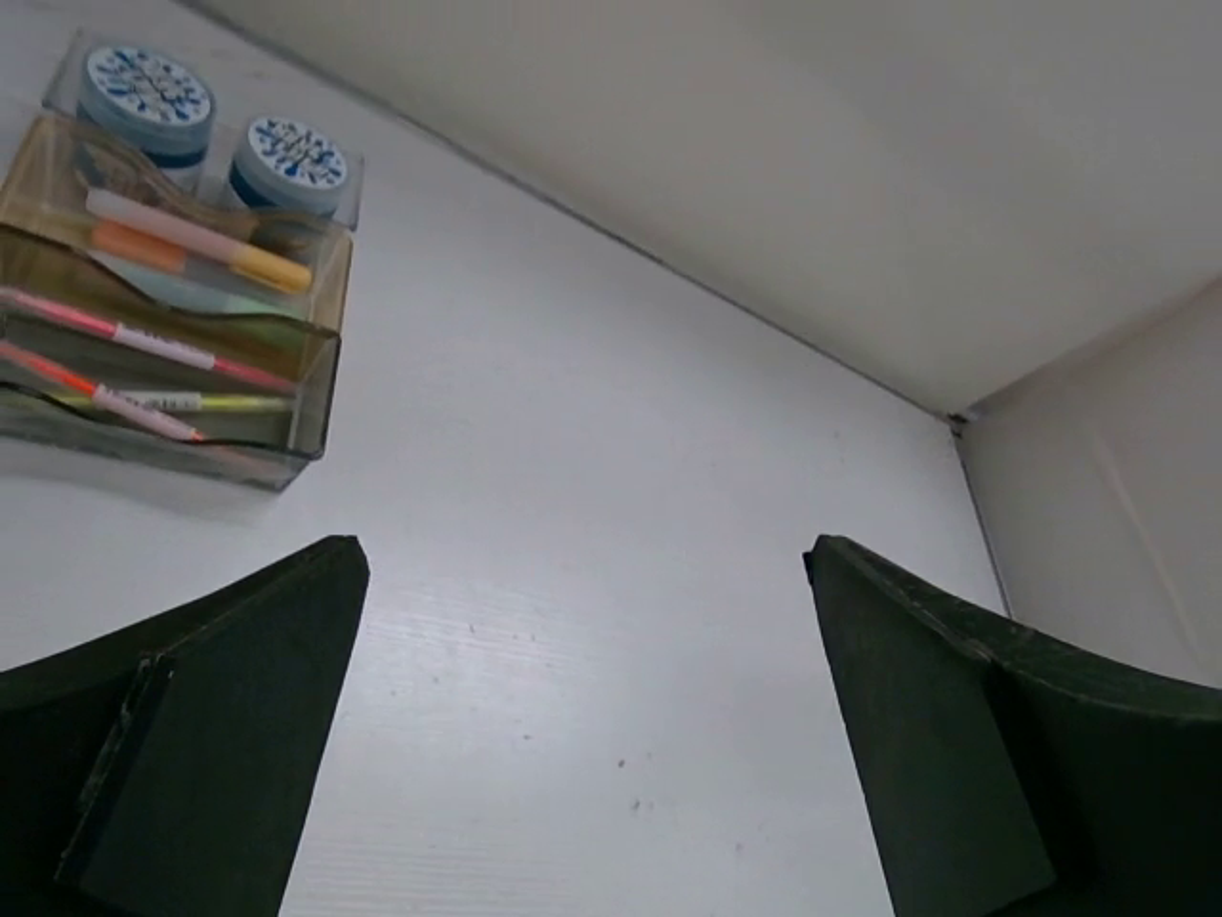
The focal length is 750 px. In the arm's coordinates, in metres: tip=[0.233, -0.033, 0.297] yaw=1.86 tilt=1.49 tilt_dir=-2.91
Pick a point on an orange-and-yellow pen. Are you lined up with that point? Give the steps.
Orange-and-yellow pen: at (201, 237)
Where the gripper would land, going straight down: (249, 784)
Offset right in the picture ~ -0.106 m
Offset up in the picture ~ 0.277 m
Picture right, in the arm's axes = (cos(yaw), sin(yaw)) = (cos(1.86), sin(1.86)) = (-0.285, 0.958)
Picture up, in the arm's axes = (-sin(yaw), cos(yaw)) = (-0.958, -0.285)
Move = offset right * picture right + offset up * picture up = -0.106 * (-0.285, 0.958) + 0.277 * (-0.958, -0.285) = (-0.235, -0.180) m
Target = tip + move = (0.233, -0.033) + (-0.235, -0.180) = (-0.002, -0.213) m
Distance to move = sqrt((-0.235)**2 + (-0.180)**2) = 0.296 m
Lined up (within 0.02 m)? 0.296 >= 0.02, so no
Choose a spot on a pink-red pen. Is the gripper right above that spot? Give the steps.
Pink-red pen: at (134, 342)
Where the gripper would land, going straight down: (249, 784)
Offset right in the picture ~ -0.114 m
Offset up in the picture ~ 0.202 m
Picture right, in the arm's axes = (cos(yaw), sin(yaw)) = (cos(1.86), sin(1.86)) = (-0.285, 0.958)
Picture up, in the arm's axes = (-sin(yaw), cos(yaw)) = (-0.958, -0.285)
Move = offset right * picture right + offset up * picture up = -0.114 * (-0.285, 0.958) + 0.202 * (-0.958, -0.285) = (-0.161, -0.167) m
Target = tip + move = (0.233, -0.033) + (-0.161, -0.167) = (0.072, -0.200) m
Distance to move = sqrt((-0.161)**2 + (-0.167)**2) = 0.232 m
Lined up (within 0.02 m)? 0.232 >= 0.02, so no
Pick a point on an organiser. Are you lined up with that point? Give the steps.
Organiser: at (316, 409)
Where the gripper would land, going straight down: (249, 784)
Offset right in the picture ~ -0.022 m, ignoring height (the point only appears right of the landing spot because of the viewpoint)
Offset up in the picture ~ 0.181 m
Picture right, in the arm's axes = (cos(yaw), sin(yaw)) = (cos(1.86), sin(1.86)) = (-0.285, 0.958)
Picture up, in the arm's axes = (-sin(yaw), cos(yaw)) = (-0.958, -0.285)
Move = offset right * picture right + offset up * picture up = -0.022 * (-0.285, 0.958) + 0.181 * (-0.958, -0.285) = (-0.167, -0.073) m
Target = tip + move = (0.233, -0.033) + (-0.167, -0.073) = (0.066, -0.106) m
Distance to move = sqrt((-0.167)**2 + (-0.073)**2) = 0.182 m
Lined up (within 0.02 m)? 0.182 >= 0.02, so no
